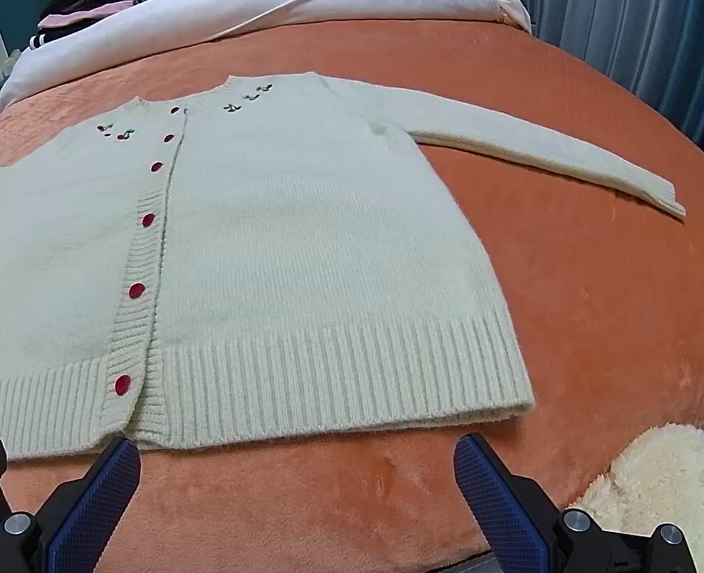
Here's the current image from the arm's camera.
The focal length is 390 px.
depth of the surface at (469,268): 24.9cm
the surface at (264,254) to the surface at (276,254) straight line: 0.8cm
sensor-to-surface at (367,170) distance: 32.9cm
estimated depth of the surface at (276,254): 25.9cm
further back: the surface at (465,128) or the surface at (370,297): the surface at (465,128)
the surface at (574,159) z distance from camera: 39.2cm
